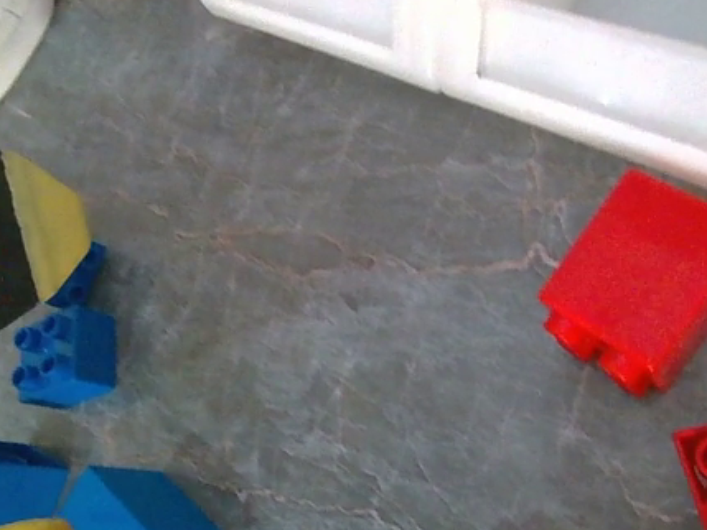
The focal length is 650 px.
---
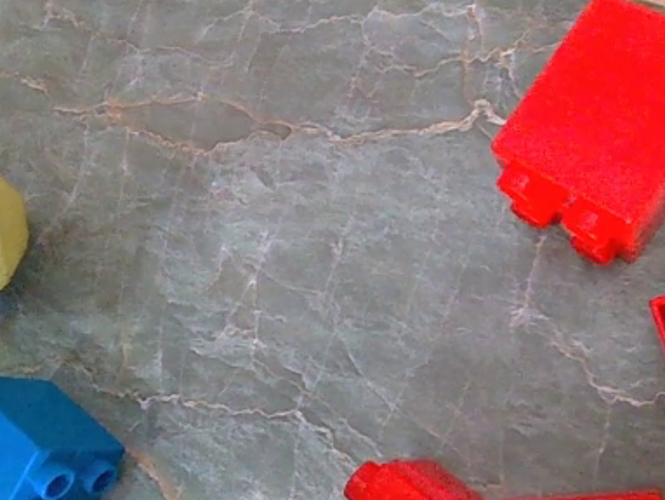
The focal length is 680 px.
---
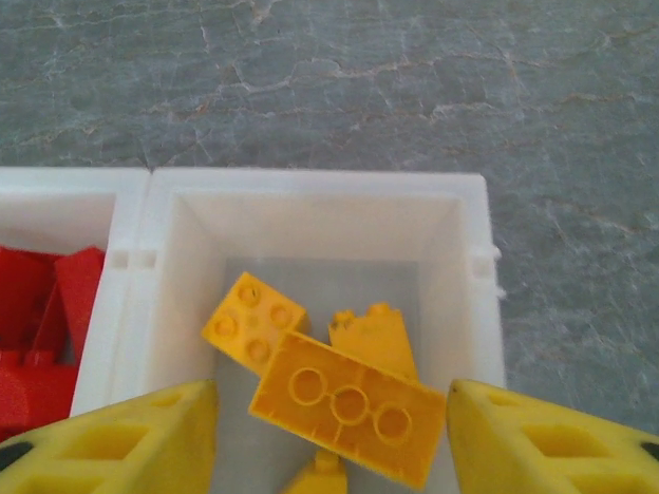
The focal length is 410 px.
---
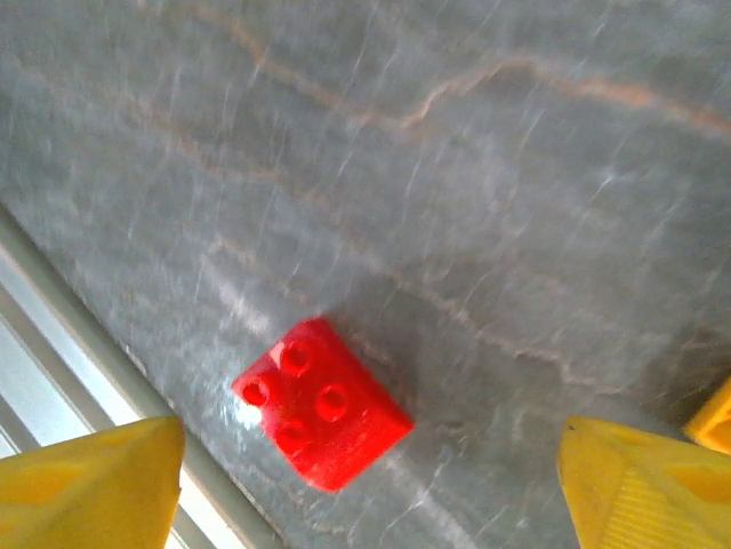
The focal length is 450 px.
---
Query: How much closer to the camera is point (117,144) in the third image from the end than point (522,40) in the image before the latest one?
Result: 4 cm
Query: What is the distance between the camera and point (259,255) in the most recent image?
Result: 15 cm
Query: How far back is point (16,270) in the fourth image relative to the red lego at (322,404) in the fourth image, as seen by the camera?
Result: 4 cm
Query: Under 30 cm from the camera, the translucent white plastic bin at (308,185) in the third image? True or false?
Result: true
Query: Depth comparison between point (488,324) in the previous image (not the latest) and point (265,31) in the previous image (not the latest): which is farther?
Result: point (265,31) in the previous image (not the latest)
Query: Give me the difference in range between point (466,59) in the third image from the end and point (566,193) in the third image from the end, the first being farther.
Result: 5 cm
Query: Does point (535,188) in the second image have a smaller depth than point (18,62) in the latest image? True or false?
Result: true
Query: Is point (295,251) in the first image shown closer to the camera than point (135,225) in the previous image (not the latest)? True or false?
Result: false
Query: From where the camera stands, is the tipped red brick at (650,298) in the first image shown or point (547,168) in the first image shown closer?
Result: the tipped red brick at (650,298) in the first image shown
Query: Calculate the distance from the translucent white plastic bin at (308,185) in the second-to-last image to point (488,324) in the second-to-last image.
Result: 8 cm
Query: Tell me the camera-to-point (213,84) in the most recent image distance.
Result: 16 cm
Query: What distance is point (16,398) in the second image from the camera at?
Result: 18 cm
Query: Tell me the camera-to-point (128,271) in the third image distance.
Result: 14 cm
